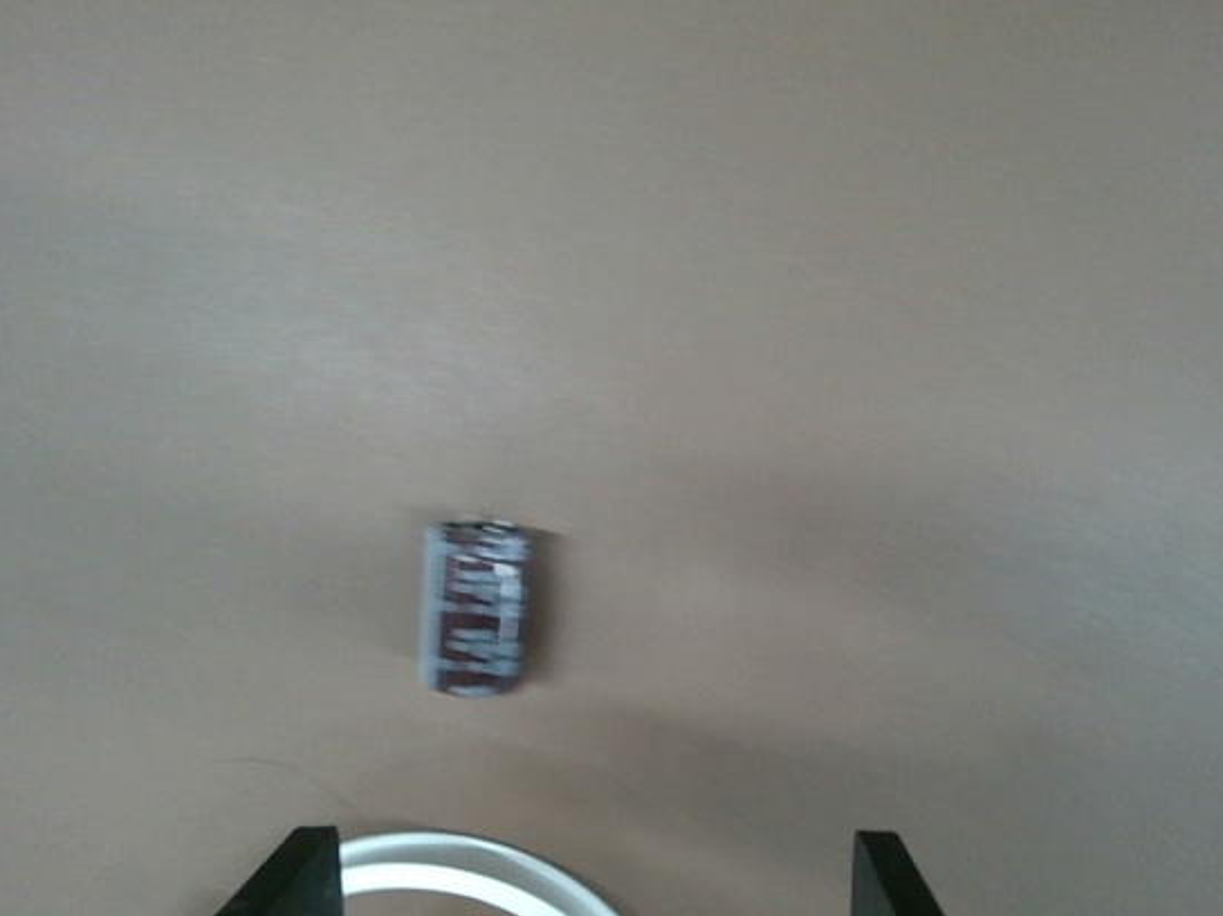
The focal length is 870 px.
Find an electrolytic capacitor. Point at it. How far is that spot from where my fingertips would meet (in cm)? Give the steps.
Where the fingertips would meet: at (596, 877), depth ~ 16.4 cm
Electrolytic capacitor: at (479, 607), depth ~ 23.8 cm
Forward = object depth - fingertip depth = 23.8 - 16.4 = 7.4 cm
Right of the fingertips ~ -3.7 cm
Down from the fingertips ~ -4.6 cm
Distance = sqrt(forward**2 + right**2 + down**2) = sqrt(7.4**2 + (-3.7)**2 + (-4.6)**2) = 9.5 cm
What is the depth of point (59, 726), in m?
0.274
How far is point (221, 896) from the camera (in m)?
0.281
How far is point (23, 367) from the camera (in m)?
0.259
